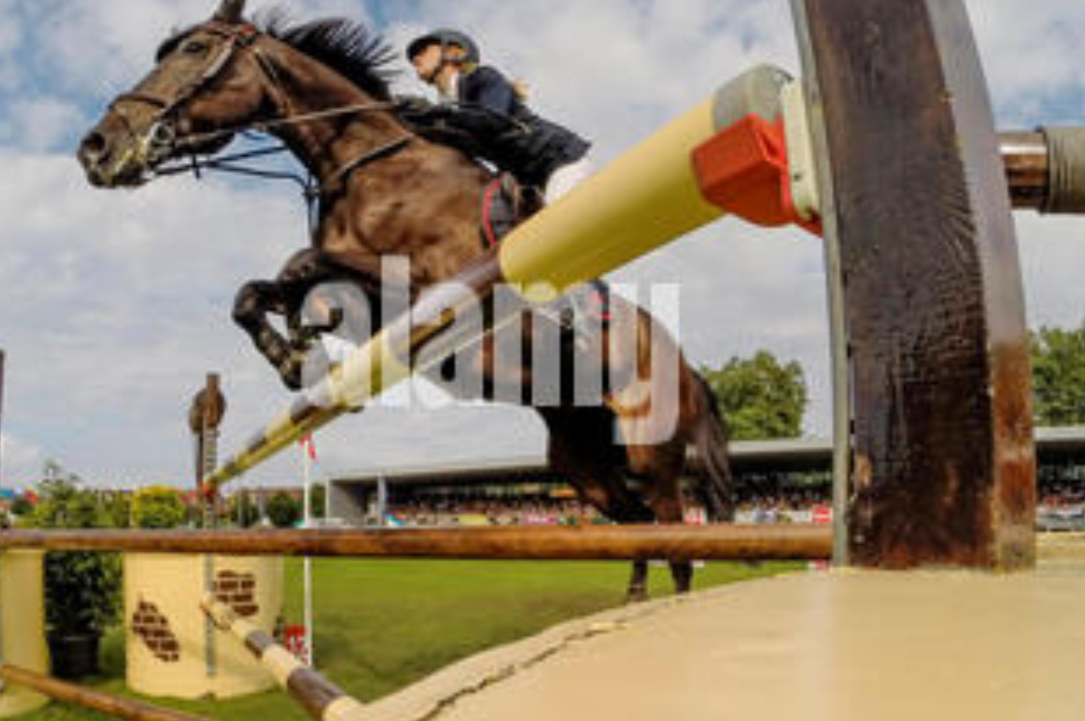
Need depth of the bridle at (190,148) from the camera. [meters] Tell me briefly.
Estimated at 3.41 m.
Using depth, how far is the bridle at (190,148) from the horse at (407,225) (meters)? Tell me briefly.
About 0.76 m apart.
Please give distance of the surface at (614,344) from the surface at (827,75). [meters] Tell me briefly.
I get 2.25 m.
